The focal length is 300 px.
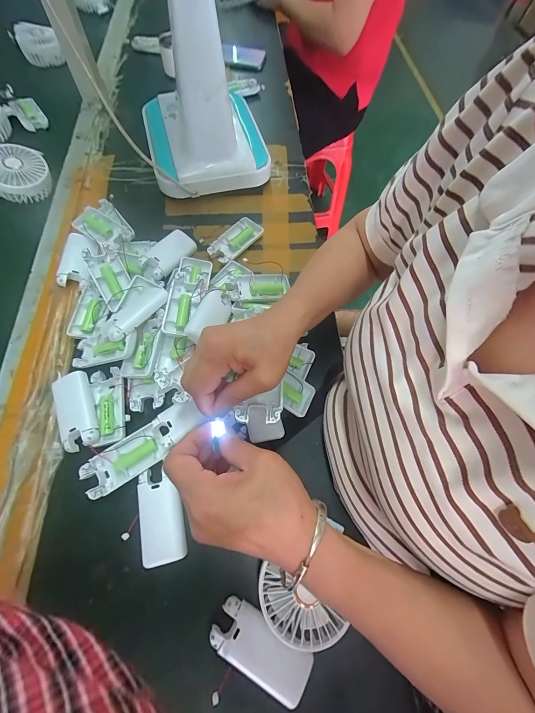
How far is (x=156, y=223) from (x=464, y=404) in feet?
1.683

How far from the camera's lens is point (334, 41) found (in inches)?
32.50

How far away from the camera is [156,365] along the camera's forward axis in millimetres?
371

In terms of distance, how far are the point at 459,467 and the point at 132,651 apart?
1.086 feet

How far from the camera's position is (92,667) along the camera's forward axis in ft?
0.478

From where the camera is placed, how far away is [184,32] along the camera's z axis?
382 mm

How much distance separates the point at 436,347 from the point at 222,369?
0.152 m

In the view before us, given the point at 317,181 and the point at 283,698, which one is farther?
the point at 317,181

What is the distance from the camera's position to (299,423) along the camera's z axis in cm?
37.5

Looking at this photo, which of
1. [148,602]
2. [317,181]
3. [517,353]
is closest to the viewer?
[517,353]

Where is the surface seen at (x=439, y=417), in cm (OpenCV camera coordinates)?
(11.0, 3.9, 18.9)

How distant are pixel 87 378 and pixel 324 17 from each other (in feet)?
3.556

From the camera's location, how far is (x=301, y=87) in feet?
3.027

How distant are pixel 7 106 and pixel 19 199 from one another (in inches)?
9.86

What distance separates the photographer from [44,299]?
1.351 feet

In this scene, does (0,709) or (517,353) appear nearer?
(0,709)

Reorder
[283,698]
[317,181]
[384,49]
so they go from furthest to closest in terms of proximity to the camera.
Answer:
[317,181]
[384,49]
[283,698]

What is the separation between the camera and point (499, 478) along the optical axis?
155 millimetres

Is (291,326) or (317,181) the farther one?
(317,181)

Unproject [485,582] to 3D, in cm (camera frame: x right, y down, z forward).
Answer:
(13.5, 14.0, 18.5)

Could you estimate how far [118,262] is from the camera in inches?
16.85

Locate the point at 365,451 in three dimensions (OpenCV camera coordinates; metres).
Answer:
(0.081, 0.078, 0.246)

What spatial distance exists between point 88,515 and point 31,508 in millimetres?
57
